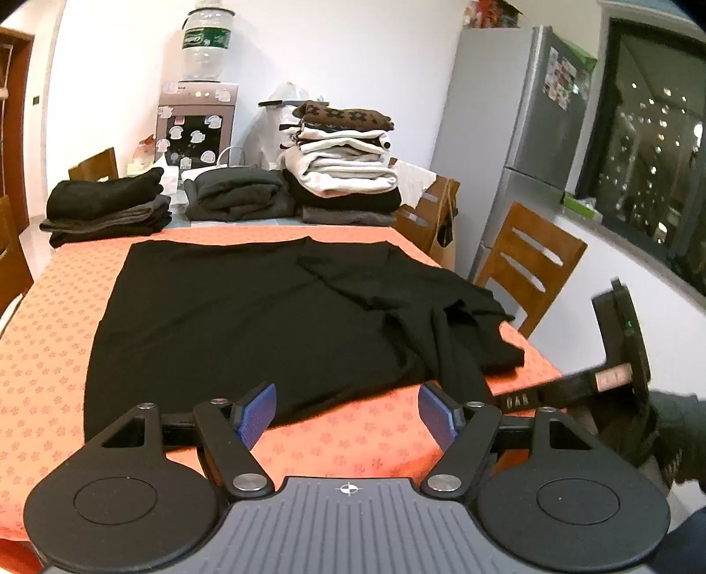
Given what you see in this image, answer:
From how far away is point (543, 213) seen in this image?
143.5cm

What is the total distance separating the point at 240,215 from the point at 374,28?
1180 millimetres

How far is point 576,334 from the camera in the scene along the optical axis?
4.979 feet

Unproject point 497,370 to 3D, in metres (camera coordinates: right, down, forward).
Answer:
(0.200, 0.084, 0.405)

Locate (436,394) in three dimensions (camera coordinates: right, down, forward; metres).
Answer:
(0.032, 0.032, 0.115)

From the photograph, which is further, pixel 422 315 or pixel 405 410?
pixel 422 315

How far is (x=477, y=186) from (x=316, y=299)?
1234 millimetres

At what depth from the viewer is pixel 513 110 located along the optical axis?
1.10 m

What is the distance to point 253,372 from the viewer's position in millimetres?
322

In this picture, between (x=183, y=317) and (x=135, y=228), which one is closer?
(x=183, y=317)

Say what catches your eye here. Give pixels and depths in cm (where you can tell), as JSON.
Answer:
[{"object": "black garment", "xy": [247, 308], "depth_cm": 41.9}, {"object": "refrigerator", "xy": [521, 132], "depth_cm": 110.2}, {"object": "wooden chair", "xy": [525, 266], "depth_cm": 109.6}, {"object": "orange floral tablecloth", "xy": [43, 353]}]

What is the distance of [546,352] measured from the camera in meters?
1.70

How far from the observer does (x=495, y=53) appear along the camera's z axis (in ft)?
3.53

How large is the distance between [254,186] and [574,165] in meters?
1.67

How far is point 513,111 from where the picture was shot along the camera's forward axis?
1101 millimetres

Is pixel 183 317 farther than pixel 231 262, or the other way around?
pixel 231 262

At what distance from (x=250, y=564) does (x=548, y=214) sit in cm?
185.8

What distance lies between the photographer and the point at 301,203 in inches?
29.55
